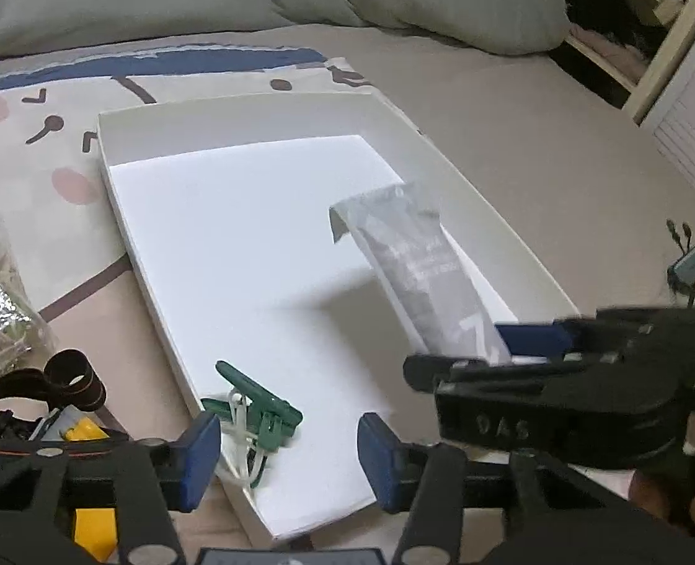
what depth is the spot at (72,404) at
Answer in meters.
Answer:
Roughly 0.169 m.
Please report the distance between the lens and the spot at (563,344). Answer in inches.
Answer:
Roughly 8.4 in.
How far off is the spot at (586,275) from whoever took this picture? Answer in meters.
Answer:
Roughly 0.472 m.
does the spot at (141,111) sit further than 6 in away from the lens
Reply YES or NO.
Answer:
YES.
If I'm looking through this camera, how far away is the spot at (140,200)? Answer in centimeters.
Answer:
Roughly 31.6 cm.
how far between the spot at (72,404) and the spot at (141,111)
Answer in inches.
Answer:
Roughly 9.5 in.
